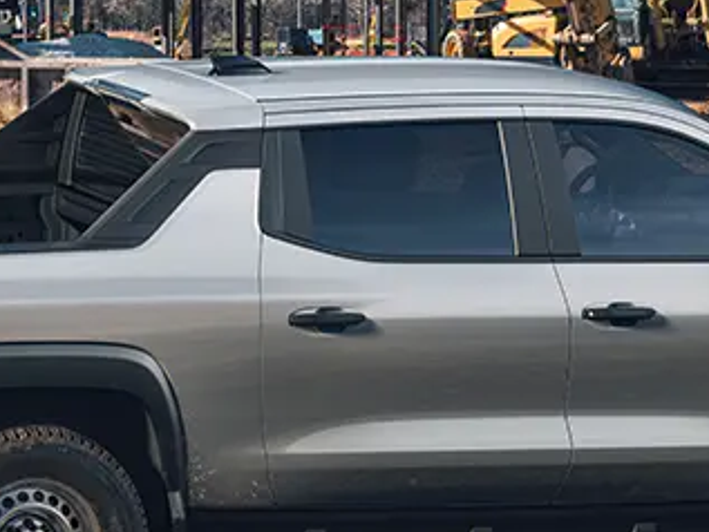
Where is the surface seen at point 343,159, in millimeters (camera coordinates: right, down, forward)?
(-36, -322, 5083)

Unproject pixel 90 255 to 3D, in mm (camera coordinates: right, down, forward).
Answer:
(-750, -28, 4737)

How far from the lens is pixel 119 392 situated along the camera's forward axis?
4807 mm

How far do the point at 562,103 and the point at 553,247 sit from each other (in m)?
0.47

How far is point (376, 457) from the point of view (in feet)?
16.2

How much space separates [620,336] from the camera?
16.8 ft

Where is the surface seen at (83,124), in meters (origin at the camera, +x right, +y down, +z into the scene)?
(-0.99, -0.52, 6.10)

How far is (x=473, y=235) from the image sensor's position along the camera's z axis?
16.8 ft

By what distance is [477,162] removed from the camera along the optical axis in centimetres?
519

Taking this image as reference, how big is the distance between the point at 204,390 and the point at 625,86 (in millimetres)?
1935

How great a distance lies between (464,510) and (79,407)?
3.83 feet

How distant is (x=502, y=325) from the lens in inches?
197

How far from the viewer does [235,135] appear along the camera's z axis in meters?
4.98

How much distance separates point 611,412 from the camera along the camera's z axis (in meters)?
5.12

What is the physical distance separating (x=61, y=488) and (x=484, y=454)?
1.23 meters

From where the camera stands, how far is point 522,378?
504 centimetres

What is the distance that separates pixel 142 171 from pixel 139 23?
71.3m

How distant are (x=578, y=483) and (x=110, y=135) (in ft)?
6.49
